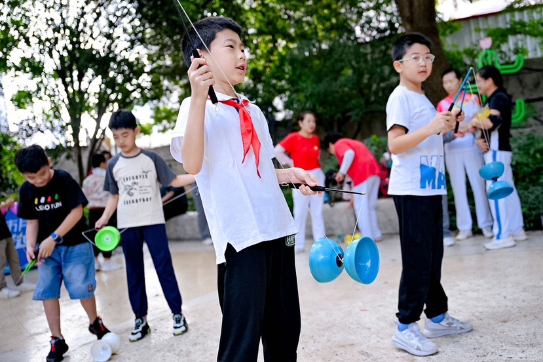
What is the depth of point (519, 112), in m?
7.102
